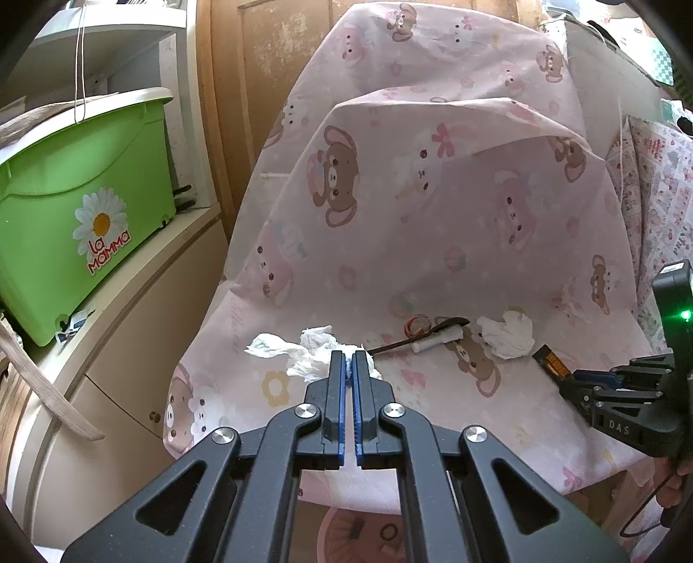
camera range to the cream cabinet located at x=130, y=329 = 30.2 cm.
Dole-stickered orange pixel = No Dole-stickered orange in this image.
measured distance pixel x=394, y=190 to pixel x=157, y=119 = 44.8 cm.
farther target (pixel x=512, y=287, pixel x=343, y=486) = Pixel x=512, y=287.
